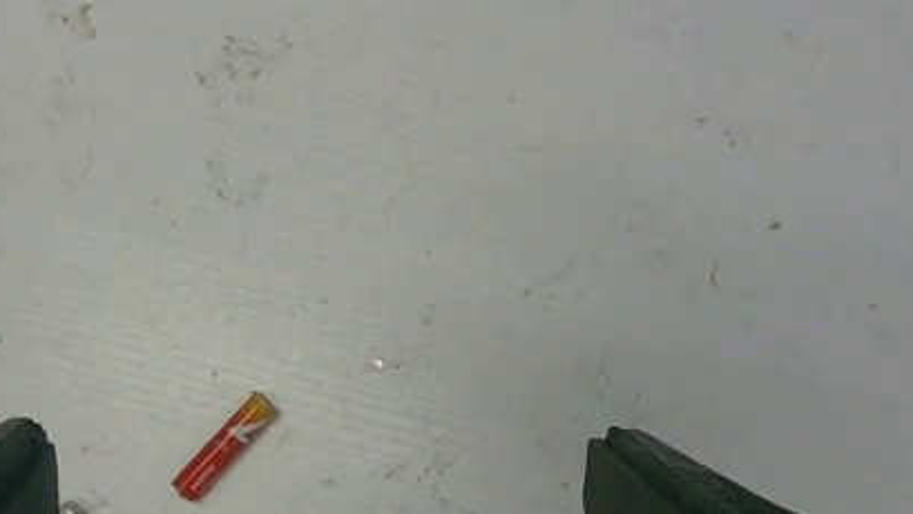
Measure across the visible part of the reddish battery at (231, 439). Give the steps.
Actual span ≈ 4.4 cm
Edge pixels: (181, 496), (269, 398)
Span in pixels = √((269 - 181)² + (496 - 398)²) = 132 px
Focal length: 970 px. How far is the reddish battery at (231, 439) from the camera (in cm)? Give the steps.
Distance from the camera = focal length · actual span / span in pixels = 970 · 4.4 / 132 = 32.3 cm
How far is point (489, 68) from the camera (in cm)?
36.2
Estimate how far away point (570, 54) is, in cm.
36.1
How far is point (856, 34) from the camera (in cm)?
35.7
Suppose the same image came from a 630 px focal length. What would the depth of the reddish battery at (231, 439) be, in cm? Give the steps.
Distance from the camera = focal length · actual span / span in pixels = 630 · 4.4 / 132 = 21.0 cm
